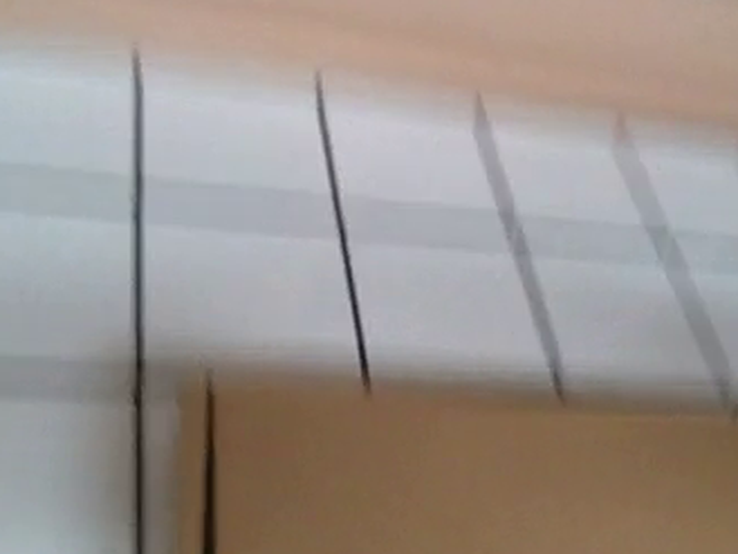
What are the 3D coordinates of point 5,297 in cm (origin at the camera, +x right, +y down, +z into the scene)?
(-15.0, 0.8, 36.5)

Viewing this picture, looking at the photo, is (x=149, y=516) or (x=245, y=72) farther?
(x=245, y=72)

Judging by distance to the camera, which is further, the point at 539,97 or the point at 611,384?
the point at 539,97

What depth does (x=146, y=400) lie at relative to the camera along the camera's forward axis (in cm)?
35.5

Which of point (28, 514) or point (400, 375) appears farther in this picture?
point (400, 375)

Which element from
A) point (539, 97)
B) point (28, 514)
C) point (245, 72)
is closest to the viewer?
point (28, 514)

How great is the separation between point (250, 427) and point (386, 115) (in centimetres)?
24.1

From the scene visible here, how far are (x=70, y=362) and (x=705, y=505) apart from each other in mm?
265

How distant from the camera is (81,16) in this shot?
0.48 meters

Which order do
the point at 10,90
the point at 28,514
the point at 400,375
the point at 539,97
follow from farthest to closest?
the point at 539,97 > the point at 10,90 > the point at 400,375 > the point at 28,514

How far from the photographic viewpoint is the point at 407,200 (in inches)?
18.61

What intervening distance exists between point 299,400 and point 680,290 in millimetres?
260

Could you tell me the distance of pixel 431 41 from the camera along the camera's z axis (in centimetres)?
54.0

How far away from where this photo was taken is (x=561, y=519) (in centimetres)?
33.7

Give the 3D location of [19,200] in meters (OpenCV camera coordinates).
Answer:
(-0.157, -0.034, 0.397)

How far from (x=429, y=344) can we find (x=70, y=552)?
0.604 feet

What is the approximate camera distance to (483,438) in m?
0.35

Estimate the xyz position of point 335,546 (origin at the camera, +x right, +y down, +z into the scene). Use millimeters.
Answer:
(-12, 93, 306)

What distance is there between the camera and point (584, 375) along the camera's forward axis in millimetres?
435

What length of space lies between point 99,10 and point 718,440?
38.1cm

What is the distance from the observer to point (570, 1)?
535 mm

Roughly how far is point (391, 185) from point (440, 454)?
18.1cm

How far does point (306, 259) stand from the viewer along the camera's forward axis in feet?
1.40
